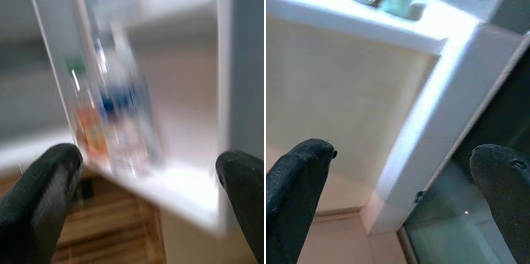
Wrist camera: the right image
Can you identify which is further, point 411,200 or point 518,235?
point 411,200

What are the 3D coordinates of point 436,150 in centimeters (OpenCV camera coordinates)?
(9.5, 4.7, 56.4)

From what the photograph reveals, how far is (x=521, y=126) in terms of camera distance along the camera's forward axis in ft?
2.99

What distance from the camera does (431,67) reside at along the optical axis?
18.05 inches

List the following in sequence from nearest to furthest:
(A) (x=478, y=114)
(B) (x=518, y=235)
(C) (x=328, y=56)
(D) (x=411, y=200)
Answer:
1. (B) (x=518, y=235)
2. (C) (x=328, y=56)
3. (A) (x=478, y=114)
4. (D) (x=411, y=200)

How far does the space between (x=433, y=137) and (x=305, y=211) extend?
1.518 ft

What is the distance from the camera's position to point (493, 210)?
0.09m

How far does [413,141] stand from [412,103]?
90 mm

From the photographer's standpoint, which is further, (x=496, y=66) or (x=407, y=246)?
(x=407, y=246)

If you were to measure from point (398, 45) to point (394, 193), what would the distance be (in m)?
0.42

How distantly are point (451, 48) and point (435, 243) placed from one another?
75.7 cm

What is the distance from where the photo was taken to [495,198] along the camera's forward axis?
0.09 metres

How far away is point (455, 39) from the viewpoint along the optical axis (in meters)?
0.40

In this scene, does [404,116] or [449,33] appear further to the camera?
[404,116]

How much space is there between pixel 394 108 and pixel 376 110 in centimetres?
4.7

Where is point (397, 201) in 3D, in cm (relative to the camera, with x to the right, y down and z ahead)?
(-0.3, 21.8, 70.7)

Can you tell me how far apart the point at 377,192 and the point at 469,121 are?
393mm

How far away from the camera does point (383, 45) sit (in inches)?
16.23

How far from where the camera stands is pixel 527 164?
7.7 cm

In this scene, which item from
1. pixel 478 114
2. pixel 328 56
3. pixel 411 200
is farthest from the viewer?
pixel 411 200

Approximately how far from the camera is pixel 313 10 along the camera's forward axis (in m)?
0.33

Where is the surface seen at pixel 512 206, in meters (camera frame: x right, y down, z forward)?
(0.039, 0.025, 0.078)

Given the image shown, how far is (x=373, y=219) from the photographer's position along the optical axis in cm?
78.1
